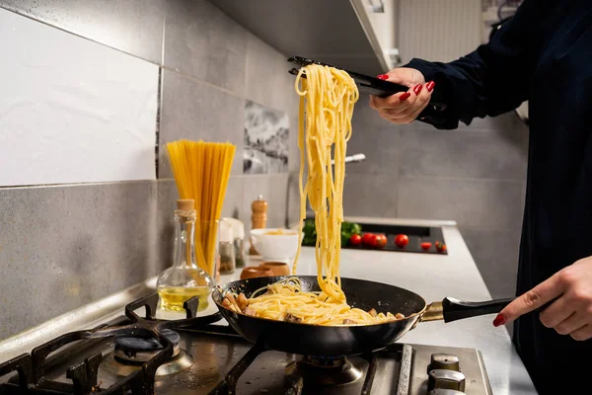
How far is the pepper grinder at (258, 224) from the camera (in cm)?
209.8
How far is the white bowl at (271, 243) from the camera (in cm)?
181.1
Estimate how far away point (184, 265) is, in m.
1.23
